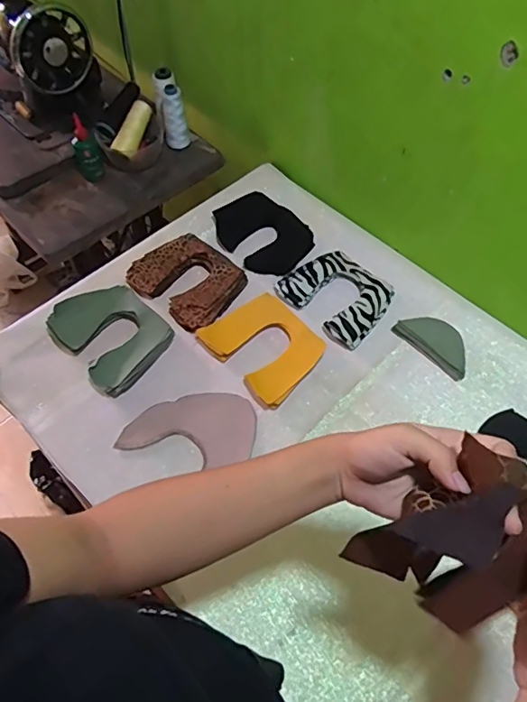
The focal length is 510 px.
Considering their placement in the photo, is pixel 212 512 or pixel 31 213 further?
pixel 31 213

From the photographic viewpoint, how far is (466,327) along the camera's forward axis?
767 millimetres

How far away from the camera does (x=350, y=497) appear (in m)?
0.366

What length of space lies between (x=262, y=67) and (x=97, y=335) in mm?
520

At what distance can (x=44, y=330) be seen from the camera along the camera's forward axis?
74.2 cm

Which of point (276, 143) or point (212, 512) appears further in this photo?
point (276, 143)

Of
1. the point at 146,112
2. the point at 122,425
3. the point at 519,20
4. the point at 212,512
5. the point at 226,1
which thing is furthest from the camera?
the point at 146,112

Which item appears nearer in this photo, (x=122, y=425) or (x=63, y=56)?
(x=122, y=425)

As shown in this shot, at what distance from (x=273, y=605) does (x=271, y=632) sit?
0.027 meters

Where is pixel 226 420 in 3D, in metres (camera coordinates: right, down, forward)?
(-0.049, 0.094, 0.683)

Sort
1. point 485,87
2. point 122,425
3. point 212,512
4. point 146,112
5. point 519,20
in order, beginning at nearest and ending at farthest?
point 212,512, point 519,20, point 485,87, point 122,425, point 146,112

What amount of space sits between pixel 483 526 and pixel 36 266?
1712mm

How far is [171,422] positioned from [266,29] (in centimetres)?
62.4

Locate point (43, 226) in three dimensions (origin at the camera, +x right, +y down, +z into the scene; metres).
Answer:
(-0.386, -0.219, 0.888)

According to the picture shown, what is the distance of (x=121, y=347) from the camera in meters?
0.713

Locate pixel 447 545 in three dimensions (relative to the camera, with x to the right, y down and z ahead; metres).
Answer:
(0.105, 0.111, 0.290)

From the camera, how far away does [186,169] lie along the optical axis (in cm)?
97.3

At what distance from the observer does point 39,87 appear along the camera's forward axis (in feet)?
2.911

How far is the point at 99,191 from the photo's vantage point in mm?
920

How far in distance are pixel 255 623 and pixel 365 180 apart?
0.652 metres

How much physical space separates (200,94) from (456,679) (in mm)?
982

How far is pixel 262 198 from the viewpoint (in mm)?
859

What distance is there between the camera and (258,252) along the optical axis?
2.720ft
